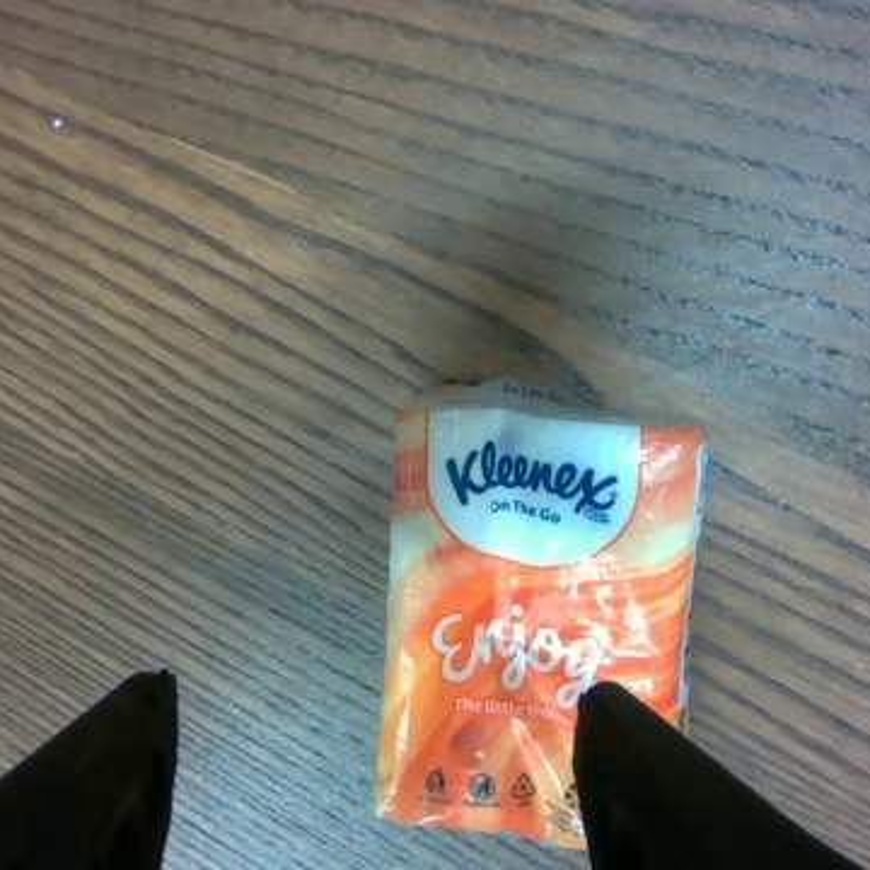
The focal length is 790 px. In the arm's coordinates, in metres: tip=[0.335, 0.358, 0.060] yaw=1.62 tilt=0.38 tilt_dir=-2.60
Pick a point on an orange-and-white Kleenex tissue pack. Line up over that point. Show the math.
Orange-and-white Kleenex tissue pack: pixel (547, 494)
Where the gripper would land: (415, 627)
Offset right in the image ≈ 0.020 m
Offset up in the image ≈ 0.022 m
Image right, in the arm's axes = (cos(yaw), sin(yaw)) = (cos(1.62), sin(1.62)) = (-0.049, 0.999)
Image up, in the arm's axes = (-sin(yaw), cos(yaw)) = (-0.999, -0.049)
Move = offset right × image right + offset up × image up = 0.020 × (-0.049, 0.999) + 0.022 × (-0.999, -0.049) = (-0.023, 0.019) m
New position = tip + move = (0.335, 0.358) + (-0.023, 0.019) = (0.312, 0.377) m
Length of the move = √((-0.023)² + 0.019²) = 0.030 m
Lined up before the move (within 0.02 m)? 0.030 ≥ 0.02, so no
